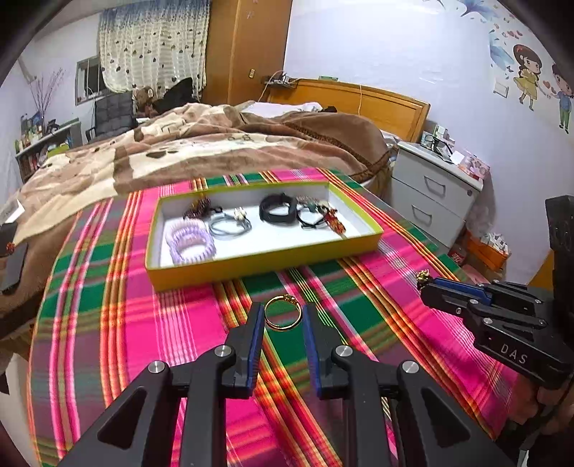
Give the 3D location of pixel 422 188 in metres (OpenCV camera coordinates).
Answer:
(0.572, -0.262, 0.762)

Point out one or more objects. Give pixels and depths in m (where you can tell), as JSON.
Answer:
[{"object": "purple coil band", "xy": [190, 241]}, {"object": "gold ring", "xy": [282, 311]}, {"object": "plaid cloth", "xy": [144, 323], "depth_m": 0.166}, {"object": "black band", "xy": [278, 210]}, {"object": "brown blanket", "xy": [215, 144], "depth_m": 0.769}, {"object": "yellow-rimmed white tray", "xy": [264, 264], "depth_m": 0.225}]

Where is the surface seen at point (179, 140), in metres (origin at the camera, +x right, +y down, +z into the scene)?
(-0.490, -0.513, 0.847)

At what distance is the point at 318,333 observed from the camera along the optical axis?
89mm

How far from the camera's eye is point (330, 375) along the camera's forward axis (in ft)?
0.221

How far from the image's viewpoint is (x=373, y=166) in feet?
2.545

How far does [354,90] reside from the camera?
1.142 metres

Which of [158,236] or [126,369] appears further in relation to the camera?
[158,236]

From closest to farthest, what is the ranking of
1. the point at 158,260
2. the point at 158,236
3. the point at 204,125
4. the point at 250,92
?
the point at 158,260 → the point at 158,236 → the point at 204,125 → the point at 250,92

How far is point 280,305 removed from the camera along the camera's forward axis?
20.6 centimetres

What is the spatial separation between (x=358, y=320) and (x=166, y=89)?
9.078 feet

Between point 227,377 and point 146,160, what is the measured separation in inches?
31.37

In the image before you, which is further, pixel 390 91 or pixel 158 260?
pixel 390 91

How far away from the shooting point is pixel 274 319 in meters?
0.193

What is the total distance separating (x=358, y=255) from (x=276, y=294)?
12.6 centimetres

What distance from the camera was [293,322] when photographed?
0.193 meters

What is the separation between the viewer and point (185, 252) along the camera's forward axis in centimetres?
24.3

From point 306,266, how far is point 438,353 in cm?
18.1
